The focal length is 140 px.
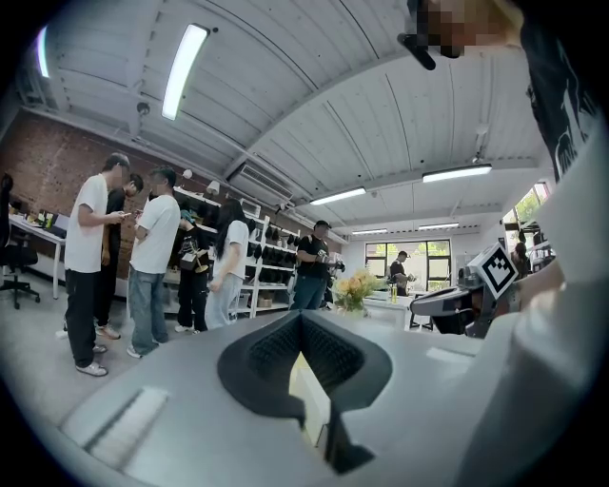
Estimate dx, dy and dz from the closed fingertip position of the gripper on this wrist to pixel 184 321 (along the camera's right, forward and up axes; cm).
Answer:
(-157.9, 133.1, -101.9)

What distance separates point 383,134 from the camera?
5.505ft

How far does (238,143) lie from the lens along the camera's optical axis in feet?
7.005

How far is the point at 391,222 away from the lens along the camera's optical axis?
425.9 cm

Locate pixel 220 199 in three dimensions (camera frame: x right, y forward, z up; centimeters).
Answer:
(-162.1, 256.3, 82.6)

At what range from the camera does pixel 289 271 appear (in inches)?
136.68

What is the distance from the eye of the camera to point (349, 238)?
580.2 cm

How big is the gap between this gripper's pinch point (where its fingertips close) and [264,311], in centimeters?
334.6

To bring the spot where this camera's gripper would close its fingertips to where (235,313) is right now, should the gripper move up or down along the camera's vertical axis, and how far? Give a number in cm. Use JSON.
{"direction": "down", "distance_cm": 121.1}

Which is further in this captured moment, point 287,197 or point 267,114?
point 287,197

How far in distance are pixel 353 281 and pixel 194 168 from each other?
335.3cm

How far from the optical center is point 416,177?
2182 mm

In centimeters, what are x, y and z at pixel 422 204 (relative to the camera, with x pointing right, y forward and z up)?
(337.9, 325.1, 103.2)

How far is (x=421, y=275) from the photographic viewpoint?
4804 millimetres

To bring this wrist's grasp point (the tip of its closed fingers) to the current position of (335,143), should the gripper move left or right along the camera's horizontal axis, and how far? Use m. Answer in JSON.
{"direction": "right", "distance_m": 0.531}

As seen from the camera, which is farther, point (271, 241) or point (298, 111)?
point (271, 241)

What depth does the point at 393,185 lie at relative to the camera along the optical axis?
97.94 inches

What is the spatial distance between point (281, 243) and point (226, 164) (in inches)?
86.32

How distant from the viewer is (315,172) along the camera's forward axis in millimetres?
2850

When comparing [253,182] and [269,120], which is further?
[253,182]

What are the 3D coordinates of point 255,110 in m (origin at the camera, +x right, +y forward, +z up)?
(-0.650, 1.539, 1.820)

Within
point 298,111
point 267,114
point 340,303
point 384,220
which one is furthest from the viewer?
point 384,220

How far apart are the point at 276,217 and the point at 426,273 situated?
243.36 inches

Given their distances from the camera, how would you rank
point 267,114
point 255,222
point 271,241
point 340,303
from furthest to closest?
1. point 271,241
2. point 255,222
3. point 267,114
4. point 340,303

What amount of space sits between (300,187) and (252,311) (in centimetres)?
285.2

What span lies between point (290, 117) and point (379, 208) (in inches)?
141.99

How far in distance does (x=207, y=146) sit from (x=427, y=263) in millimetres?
7907
